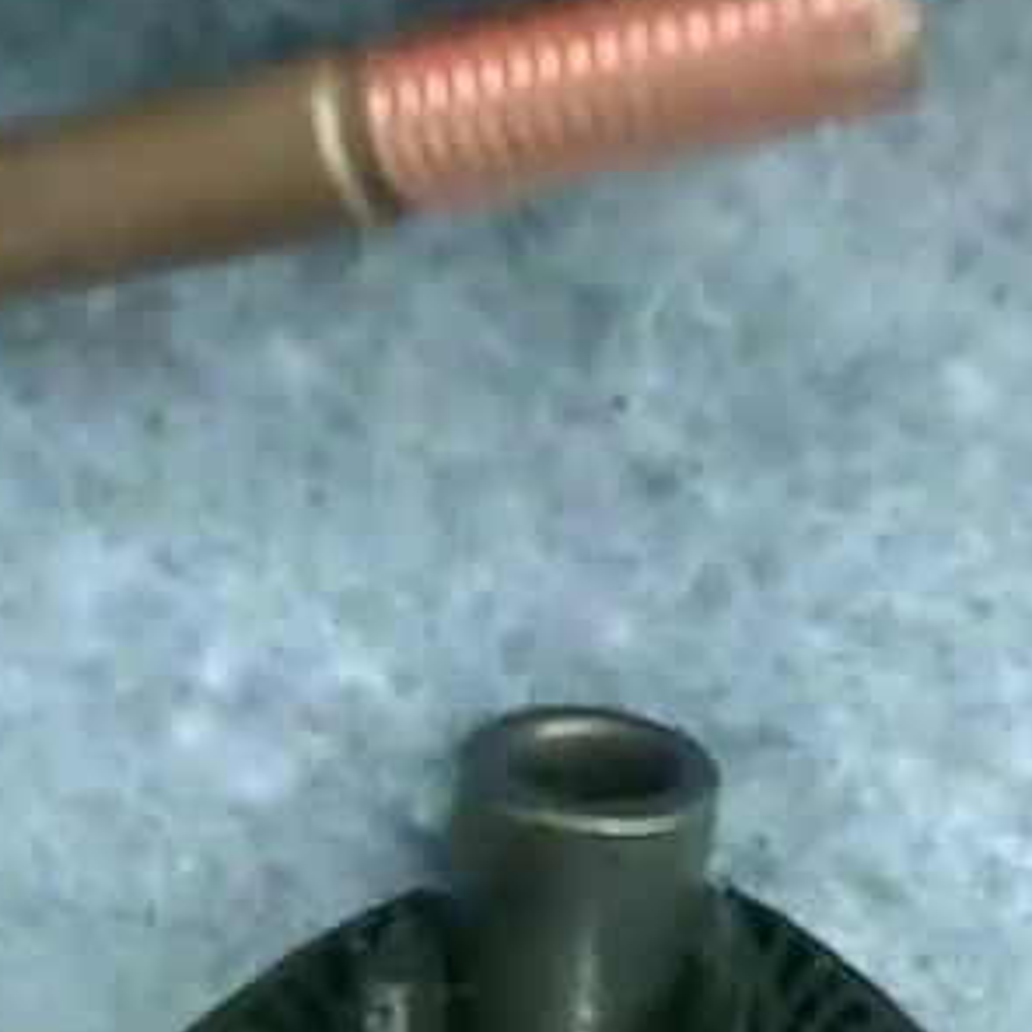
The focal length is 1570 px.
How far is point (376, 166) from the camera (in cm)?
8.1
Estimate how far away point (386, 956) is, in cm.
11.0
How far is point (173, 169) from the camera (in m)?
0.084
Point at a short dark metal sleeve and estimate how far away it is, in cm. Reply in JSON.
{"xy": [582, 806], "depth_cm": 10.2}
